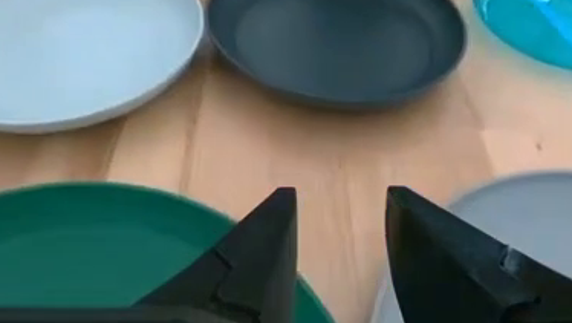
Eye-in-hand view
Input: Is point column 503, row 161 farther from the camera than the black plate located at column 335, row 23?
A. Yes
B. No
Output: B
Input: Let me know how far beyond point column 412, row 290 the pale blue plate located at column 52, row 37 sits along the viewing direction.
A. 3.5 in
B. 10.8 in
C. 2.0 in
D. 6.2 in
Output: B
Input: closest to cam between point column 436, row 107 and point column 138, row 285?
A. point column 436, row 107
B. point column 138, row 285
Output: B
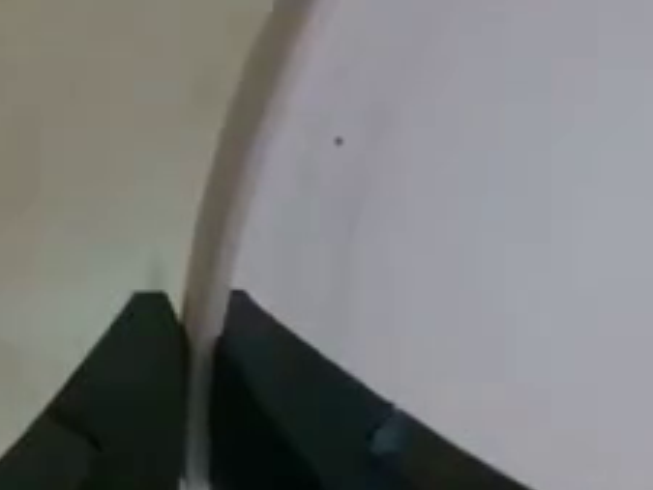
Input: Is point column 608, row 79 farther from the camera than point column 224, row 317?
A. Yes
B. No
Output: A
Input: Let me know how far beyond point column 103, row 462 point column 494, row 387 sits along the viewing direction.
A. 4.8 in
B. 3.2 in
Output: B
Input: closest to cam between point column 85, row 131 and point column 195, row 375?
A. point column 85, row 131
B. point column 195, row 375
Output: B
